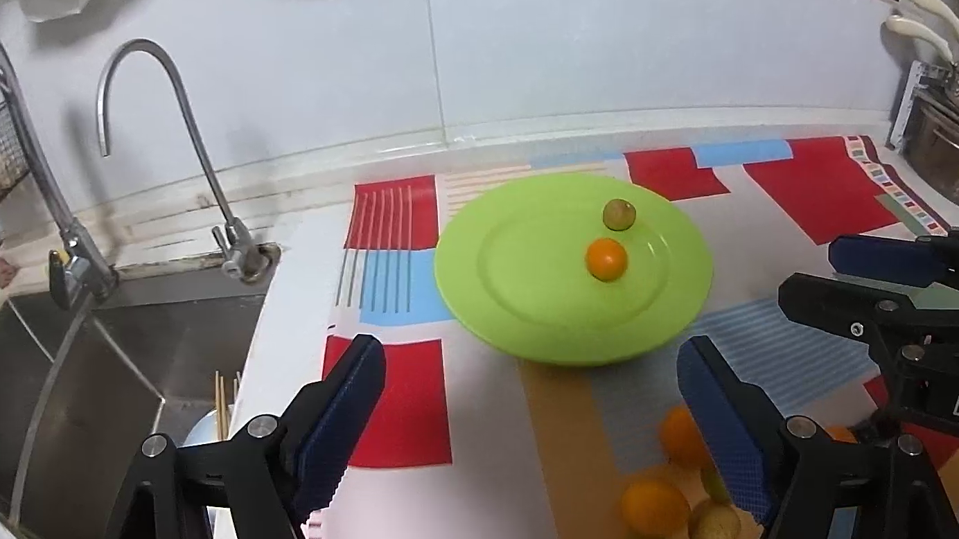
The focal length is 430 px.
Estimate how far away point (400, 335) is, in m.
0.29
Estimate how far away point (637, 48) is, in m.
0.40
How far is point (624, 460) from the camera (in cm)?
21.3
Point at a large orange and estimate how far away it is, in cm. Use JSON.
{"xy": [653, 508], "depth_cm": 16.6}
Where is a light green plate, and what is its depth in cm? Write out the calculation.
Pixel: (515, 280)
Endpoints: (434, 269), (711, 269)
Apparent span = 711 − 434 = 277 px
Physical span ≈ 21.2 cm
Depth = focal length × physical span / apparent span = 430 × 21.2 / 277 = 32.9 cm
